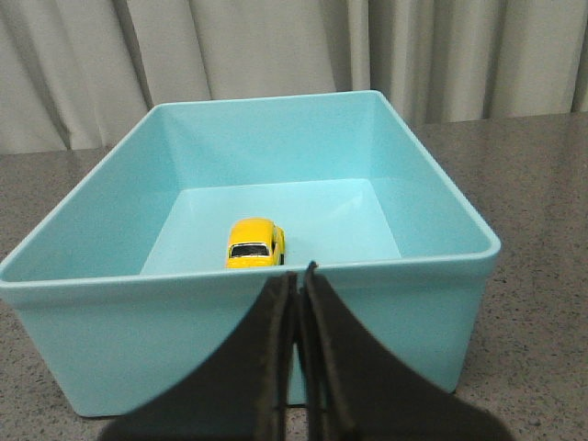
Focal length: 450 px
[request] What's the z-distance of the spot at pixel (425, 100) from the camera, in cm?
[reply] 71.4 centimetres
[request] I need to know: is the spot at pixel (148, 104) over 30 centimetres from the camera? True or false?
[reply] True
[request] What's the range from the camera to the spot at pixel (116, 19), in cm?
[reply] 60.8 centimetres
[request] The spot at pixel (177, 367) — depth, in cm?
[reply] 23.5 centimetres
